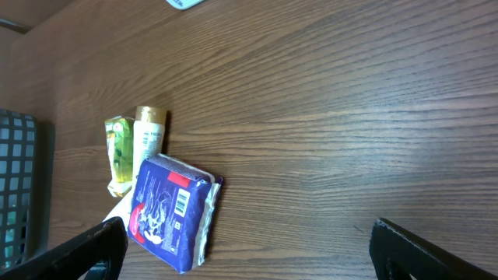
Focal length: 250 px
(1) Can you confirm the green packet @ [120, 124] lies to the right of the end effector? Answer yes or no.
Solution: no
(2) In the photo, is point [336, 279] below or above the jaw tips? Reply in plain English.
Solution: Point [336, 279] appears below the jaw tips in the photo.
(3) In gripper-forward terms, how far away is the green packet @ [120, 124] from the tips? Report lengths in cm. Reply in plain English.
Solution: Measured along the approach axis, the fingertips are short of the green packet @ [120, 124] by 32.3 centimetres.
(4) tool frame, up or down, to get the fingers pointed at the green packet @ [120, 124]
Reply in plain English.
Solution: In gripper coordinates, pointing straight at the green packet @ [120, 124] requires the gripper to move down.
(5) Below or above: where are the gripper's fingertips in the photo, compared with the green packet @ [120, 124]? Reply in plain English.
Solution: The gripper's fingertips appear below the green packet @ [120, 124] in the photo.
